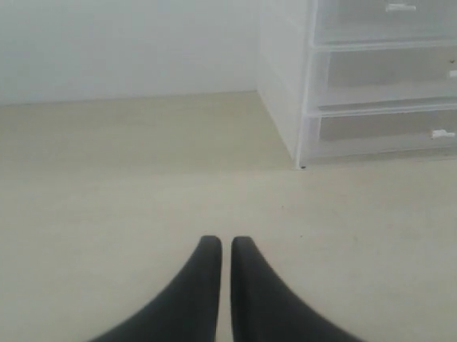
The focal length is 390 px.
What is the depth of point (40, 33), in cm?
60.3
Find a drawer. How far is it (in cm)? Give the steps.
Position in the image: (390, 75)
Edge pixels: (397, 49), (399, 99)
Size in the image = √((399 − 397)² + (99 − 49)²) = 50 px
Actual size ≈ 5.9 cm
Distance from the camera = focal length × actual size ÷ size in the image = 390 × 5.9 ÷ 50 = 46.0 cm
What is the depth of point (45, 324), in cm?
31.1
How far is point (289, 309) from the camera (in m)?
0.079
